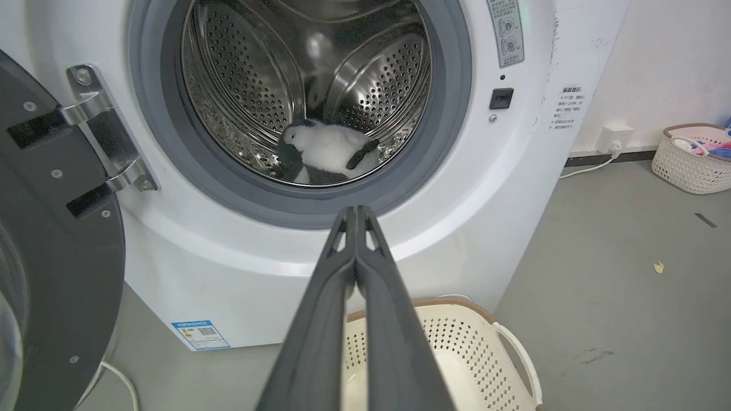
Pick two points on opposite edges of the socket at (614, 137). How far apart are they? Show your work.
Physical span: about 10.5 cm
Endpoints: (608, 153), (620, 123)
Span in the image = sqrt((620 - 608)^2 + (153 - 123)^2) = 32 px
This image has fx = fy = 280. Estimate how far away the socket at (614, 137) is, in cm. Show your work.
Depth = focal length * physical span / span in the image = 280 * 10.5 / 32 = 91.9 cm
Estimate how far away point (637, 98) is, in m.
0.874
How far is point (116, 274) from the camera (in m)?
0.294
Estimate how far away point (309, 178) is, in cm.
54.0
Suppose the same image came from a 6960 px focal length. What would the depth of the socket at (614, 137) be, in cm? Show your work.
Depth = focal length * physical span / span in the image = 6960 * 10.5 / 32 = 2283.8 cm
